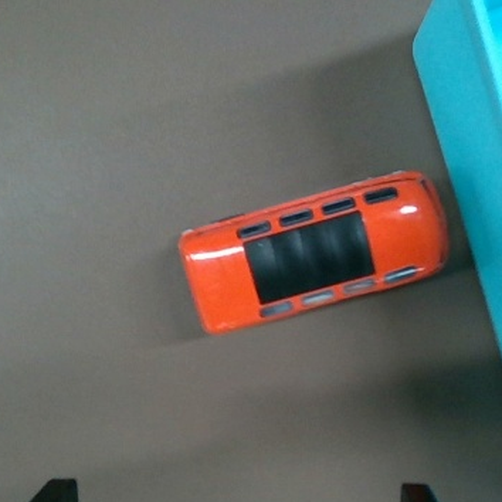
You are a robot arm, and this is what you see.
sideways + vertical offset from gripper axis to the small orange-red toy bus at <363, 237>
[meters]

0.047 meters right, 0.076 meters up

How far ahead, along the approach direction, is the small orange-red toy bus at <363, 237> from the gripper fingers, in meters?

about 0.076 meters

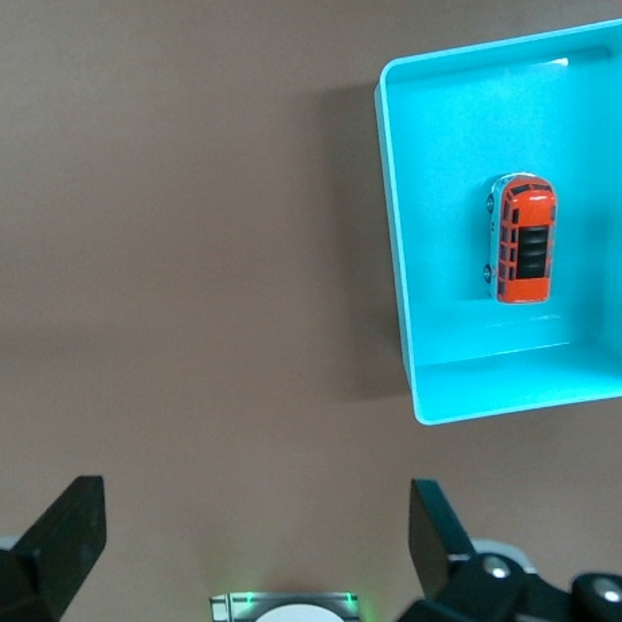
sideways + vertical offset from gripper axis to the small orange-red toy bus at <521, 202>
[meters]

0.218 meters right, 0.114 meters up

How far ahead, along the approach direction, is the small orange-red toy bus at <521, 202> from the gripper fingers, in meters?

about 0.317 meters

